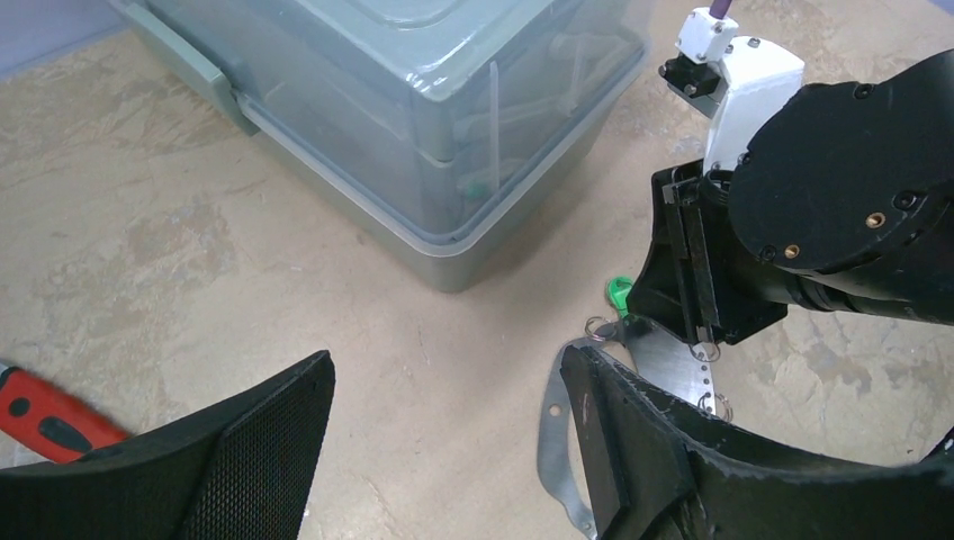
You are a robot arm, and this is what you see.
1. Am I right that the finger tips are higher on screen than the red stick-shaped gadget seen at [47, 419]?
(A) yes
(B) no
A
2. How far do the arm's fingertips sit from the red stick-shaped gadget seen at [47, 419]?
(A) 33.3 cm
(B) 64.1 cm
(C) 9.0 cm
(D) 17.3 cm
A
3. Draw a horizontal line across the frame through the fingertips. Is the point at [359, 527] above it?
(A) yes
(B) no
B
